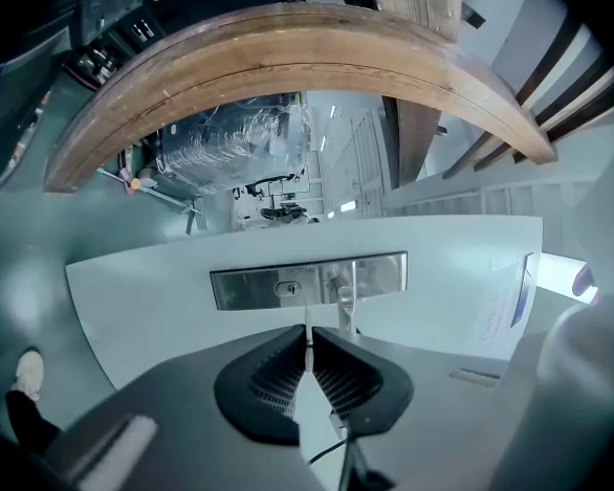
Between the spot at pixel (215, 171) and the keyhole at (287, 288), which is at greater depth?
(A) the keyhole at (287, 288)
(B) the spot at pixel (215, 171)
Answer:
B
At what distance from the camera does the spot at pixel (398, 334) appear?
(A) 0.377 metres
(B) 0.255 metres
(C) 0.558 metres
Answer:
B
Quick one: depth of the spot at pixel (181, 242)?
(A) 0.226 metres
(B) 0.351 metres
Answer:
A
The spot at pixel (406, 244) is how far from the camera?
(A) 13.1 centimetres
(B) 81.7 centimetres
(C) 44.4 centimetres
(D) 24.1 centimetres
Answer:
D
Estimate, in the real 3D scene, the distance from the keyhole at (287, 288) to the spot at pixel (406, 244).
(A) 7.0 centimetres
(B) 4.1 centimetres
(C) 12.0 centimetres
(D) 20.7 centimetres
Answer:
D
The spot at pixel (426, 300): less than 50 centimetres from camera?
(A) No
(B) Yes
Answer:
B
